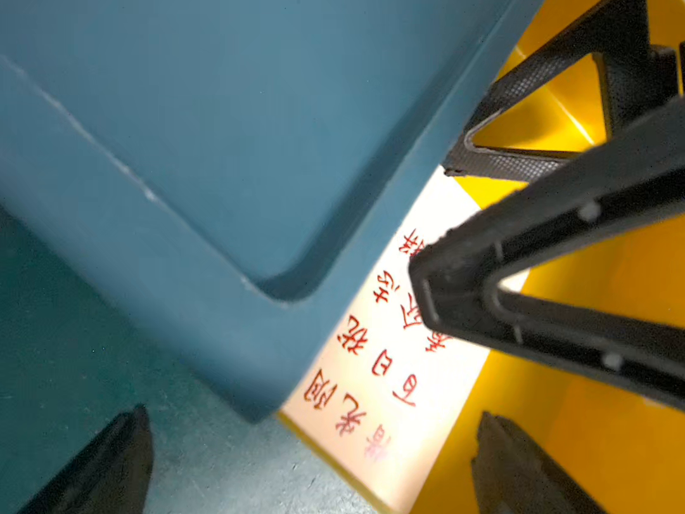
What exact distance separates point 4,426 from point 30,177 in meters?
0.241

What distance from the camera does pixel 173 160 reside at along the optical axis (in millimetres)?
61

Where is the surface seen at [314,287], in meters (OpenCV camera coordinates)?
(-0.004, 0.004, 0.063)

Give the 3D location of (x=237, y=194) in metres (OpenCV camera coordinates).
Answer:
(-0.017, -0.009, 0.065)

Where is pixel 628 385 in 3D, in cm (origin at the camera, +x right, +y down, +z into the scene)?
(5.4, 2.2, 8.9)

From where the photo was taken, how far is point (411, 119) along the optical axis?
78 millimetres

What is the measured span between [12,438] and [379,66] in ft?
0.866

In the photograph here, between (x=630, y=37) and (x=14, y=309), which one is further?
(x=14, y=309)

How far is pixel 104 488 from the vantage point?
0.258ft

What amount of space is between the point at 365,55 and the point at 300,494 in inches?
10.42

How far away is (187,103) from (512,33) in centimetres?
6.8

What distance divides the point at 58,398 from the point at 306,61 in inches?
9.60

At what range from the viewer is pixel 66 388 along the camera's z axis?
237mm

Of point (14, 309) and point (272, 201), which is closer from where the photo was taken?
point (272, 201)

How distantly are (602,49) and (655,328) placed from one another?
0.305ft

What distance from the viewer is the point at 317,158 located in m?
0.072

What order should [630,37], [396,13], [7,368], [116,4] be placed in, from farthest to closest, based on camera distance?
[7,368]
[630,37]
[396,13]
[116,4]

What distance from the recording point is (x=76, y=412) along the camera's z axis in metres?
0.238

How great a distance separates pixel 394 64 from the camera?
80mm

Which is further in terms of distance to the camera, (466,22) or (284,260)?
(466,22)

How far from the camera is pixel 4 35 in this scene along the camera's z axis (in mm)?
53

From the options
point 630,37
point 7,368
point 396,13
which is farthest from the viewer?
point 7,368

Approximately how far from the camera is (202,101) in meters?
0.064
